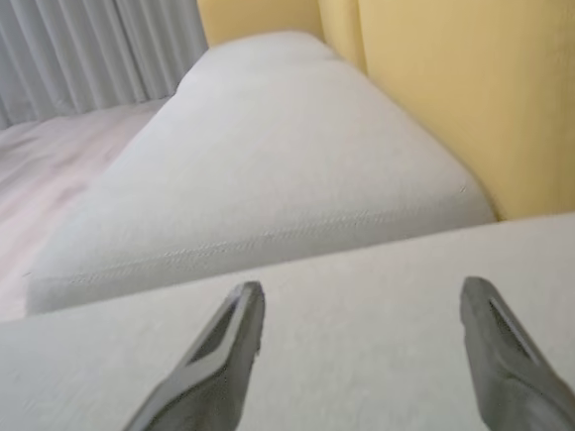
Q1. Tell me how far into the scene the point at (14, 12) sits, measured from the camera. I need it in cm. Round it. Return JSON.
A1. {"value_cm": 346}

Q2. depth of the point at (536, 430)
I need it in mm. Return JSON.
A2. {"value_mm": 67}

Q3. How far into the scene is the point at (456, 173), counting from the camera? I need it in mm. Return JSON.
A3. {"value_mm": 581}

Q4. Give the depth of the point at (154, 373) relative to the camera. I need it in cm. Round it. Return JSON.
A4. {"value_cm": 29}

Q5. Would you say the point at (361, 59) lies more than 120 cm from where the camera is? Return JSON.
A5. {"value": true}

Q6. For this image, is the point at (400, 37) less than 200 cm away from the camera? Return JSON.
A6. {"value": true}

